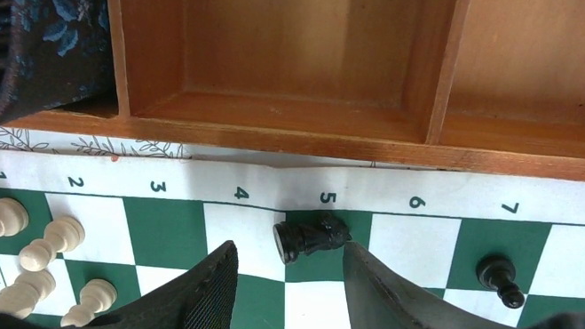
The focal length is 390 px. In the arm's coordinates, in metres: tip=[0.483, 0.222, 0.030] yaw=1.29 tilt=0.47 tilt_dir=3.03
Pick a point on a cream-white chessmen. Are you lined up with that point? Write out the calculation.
Cream-white chessmen: at (3, 222)
Where the gripper would land: (293, 237)
Error right in the picture ≈ -0.129 m
Error up in the picture ≈ 0.001 m
Picture right, in the arm's axes = (cos(yaw), sin(yaw)) = (cos(1.29), sin(1.29)) = (0.277, 0.961)
Picture up, in the arm's axes = (-sin(yaw), cos(yaw)) = (-0.961, 0.277)
Move = error right · picture right + error up · picture up = -0.129 · (0.277, 0.961) + 0.001 · (-0.961, 0.277) = (-0.037, -0.124) m
New position = tip + move = (0.483, 0.222) + (-0.037, -0.124) = (0.446, 0.098) m
Length of the move = √((-0.037)² + (-0.124)²) = 0.129 m
Lined up (within 0.02 m)? 0.129 ≥ 0.02, so no
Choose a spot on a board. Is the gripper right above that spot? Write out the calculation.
Board: at (160, 209)
Where the gripper would land: (293, 237)
Error right in the picture ≈ -0.061 m
Error up in the picture ≈ 0.005 m
Picture right, in the arm's axes = (cos(yaw), sin(yaw)) = (cos(1.29), sin(1.29)) = (0.277, 0.961)
Picture up, in the arm's axes = (-sin(yaw), cos(yaw)) = (-0.961, 0.277)
Move = error right · picture right + error up · picture up = -0.061 · (0.277, 0.961) + 0.005 · (-0.961, 0.277) = (-0.022, -0.057) m
New position = tip + move = (0.483, 0.222) + (-0.022, -0.057) = (0.461, 0.165) m
Length of the move = √((-0.022)² + (-0.057)²) = 0.061 m
Lined up (within 0.02 m)? 0.061 ≥ 0.02, so no
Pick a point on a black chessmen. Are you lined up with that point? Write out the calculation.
Black chessmen: at (497, 273)
Where the gripper would land: (293, 237)
Error right in the picture ≈ 0.087 m
Error up in the picture ≈ -0.018 m
Picture right, in the arm's axes = (cos(yaw), sin(yaw)) = (cos(1.29), sin(1.29)) = (0.277, 0.961)
Picture up, in the arm's axes = (-sin(yaw), cos(yaw)) = (-0.961, 0.277)
Move = error right · picture right + error up · picture up = 0.087 · (0.277, 0.961) + (-0.018) · (-0.961, 0.277) = (0.041, 0.079) m
New position = tip + move = (0.483, 0.222) + (0.041, 0.079) = (0.524, 0.301) m
Length of the move = √(0.041² + 0.079²) = 0.089 m
Lined up (within 0.02 m)? 0.089 ≥ 0.02, so no
